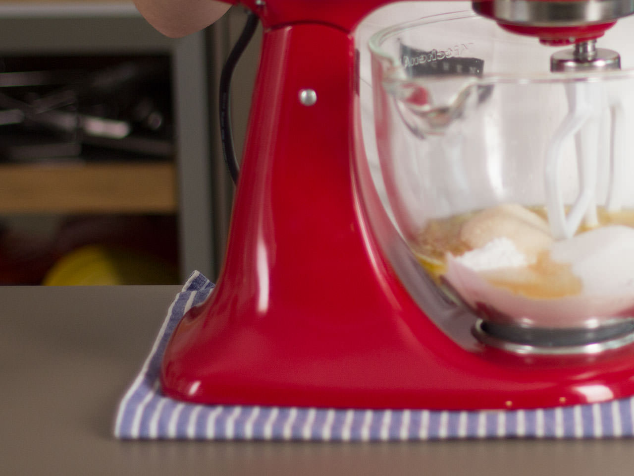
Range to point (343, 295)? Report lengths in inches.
42.7 inches.

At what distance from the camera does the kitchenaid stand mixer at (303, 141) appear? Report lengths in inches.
43.1 inches.

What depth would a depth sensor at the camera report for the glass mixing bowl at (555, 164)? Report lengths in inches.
40.6 inches.

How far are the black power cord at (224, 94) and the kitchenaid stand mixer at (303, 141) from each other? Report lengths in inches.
4.0 inches.

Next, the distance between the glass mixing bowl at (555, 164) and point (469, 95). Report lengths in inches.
2.5 inches.

